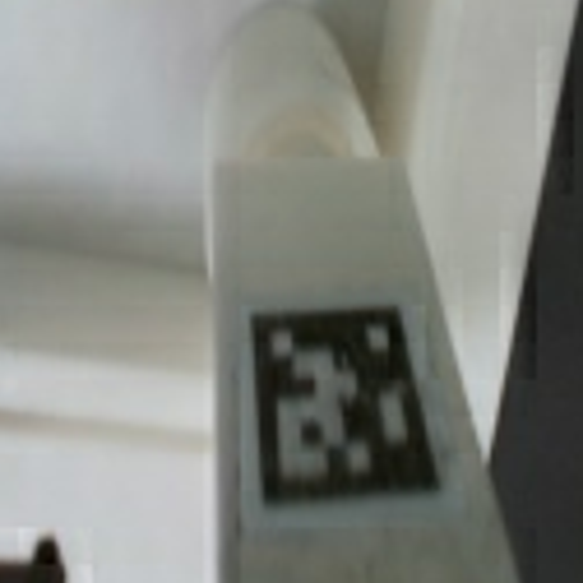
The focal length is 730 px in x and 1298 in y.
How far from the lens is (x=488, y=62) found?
5.08 inches

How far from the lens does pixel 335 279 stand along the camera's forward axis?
101 millimetres

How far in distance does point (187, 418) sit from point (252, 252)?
40 mm

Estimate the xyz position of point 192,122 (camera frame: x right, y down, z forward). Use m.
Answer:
(-0.020, -0.019, 0.150)

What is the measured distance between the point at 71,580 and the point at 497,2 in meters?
0.10

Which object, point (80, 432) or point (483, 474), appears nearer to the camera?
point (483, 474)

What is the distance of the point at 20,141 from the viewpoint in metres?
0.15

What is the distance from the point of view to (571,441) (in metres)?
0.19

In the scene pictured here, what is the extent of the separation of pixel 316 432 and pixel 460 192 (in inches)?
2.36

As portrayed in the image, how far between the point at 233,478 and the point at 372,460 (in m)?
0.02

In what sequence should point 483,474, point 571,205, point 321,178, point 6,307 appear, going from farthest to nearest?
point 571,205 > point 6,307 > point 321,178 > point 483,474

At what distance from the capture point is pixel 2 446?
5.28 inches

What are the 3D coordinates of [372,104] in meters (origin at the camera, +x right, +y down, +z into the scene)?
(0.017, -0.022, 0.154)

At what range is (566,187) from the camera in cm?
17.0

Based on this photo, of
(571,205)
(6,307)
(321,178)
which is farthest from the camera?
(571,205)

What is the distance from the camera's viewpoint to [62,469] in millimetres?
137

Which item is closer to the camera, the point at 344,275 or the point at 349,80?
the point at 344,275

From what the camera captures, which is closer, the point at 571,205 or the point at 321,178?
the point at 321,178

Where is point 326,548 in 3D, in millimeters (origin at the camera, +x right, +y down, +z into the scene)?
(4, 15, 77)

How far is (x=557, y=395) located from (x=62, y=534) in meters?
0.12

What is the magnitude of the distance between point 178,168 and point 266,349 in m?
0.06

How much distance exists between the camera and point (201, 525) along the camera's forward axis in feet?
0.47

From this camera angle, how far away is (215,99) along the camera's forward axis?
0.470ft
